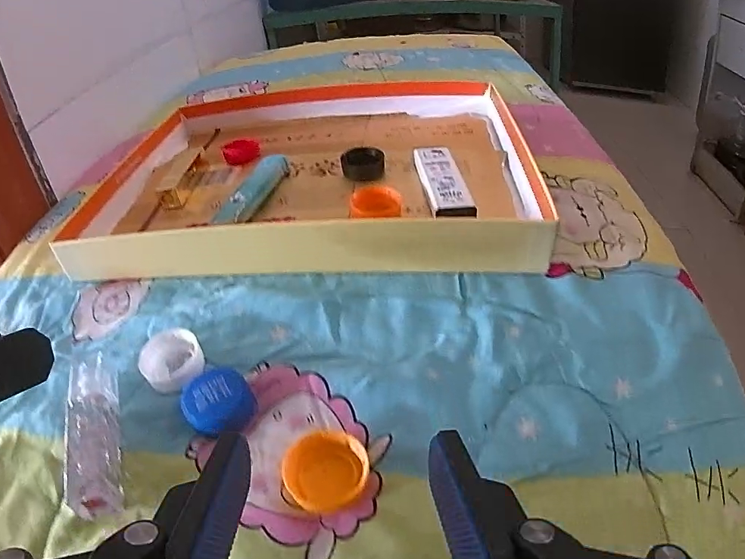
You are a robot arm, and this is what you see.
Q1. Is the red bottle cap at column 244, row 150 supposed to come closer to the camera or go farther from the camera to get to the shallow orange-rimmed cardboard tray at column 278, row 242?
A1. Closer.

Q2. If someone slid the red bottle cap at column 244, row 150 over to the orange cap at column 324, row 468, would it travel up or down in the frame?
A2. Down.

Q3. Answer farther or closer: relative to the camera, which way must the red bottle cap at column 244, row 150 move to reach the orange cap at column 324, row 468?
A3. Closer.

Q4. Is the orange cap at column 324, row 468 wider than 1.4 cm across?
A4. Yep.

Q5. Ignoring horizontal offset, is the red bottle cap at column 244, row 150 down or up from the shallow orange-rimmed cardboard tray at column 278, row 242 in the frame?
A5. Up.

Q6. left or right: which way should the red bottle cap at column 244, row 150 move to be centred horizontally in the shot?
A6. Right.

